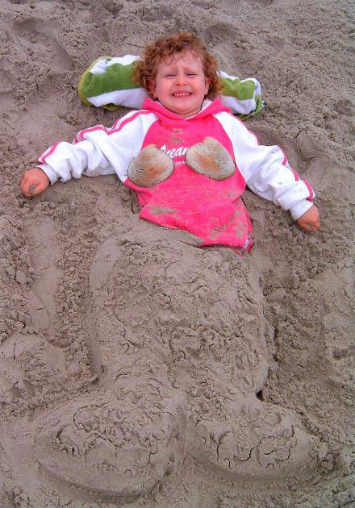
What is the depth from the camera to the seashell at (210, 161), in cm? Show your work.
Opposite edges: (199, 142), (221, 180)
Actual span across the line of sight ~ 22.4 cm
Apparent span = sqrt((221 - 199)**2 + (180 - 142)**2) = 44 px
Focal length ~ 510 px
Distance from the camera = focal length * actual span / apparent span = 510 * 22.4 / 44 = 259.6 cm
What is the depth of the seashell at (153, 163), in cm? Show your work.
Opposite edges: (164, 151), (135, 184)
Actual span across the line of sight ~ 22.4 cm
Apparent span = sqrt((164 - 135)**2 + (184 - 151)**2) = 44 px
Distance from the camera = focal length * actual span / apparent span = 510 * 22.4 / 44 = 259.6 cm
